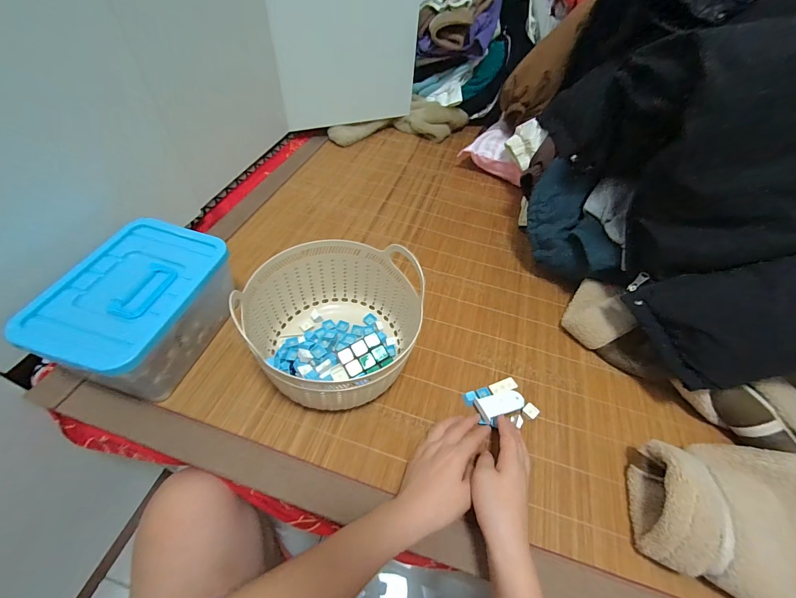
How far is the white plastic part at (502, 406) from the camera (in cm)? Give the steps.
Opposite edges: (478, 413), (525, 400)
Real size ≈ 6.9 cm
Size in pixels = √((525 - 478)² + (413 - 400)²) = 49 px
Focal length ≈ 340 px
Distance from the camera = focal length × real size / size in pixels = 340 × 6.9 / 49 = 47.9 cm
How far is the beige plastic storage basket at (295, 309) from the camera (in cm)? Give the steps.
Opposite edges: (229, 309), (424, 309)
Real size ≈ 28.3 cm
Size in pixels = 424 - 229 = 195 px
Distance from the camera = focal length × real size / size in pixels = 340 × 28.3 / 195 = 49.3 cm
